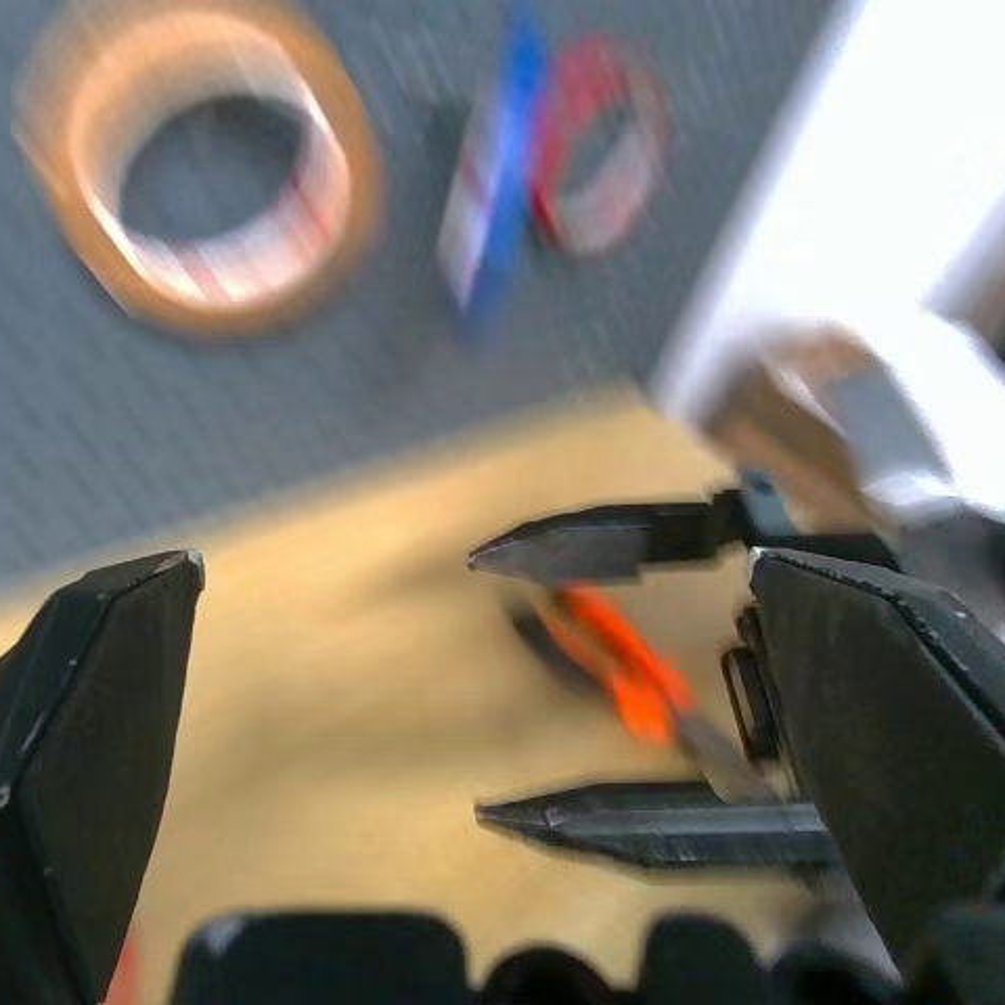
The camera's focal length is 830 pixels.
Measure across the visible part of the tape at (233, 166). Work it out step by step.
Real size: about 12.7 cm
Edge pixels: (32, 166), (380, 166)
Size in pixels = 380 - 32 = 348 px
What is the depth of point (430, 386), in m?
0.454
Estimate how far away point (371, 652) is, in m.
0.380
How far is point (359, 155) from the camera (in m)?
0.310
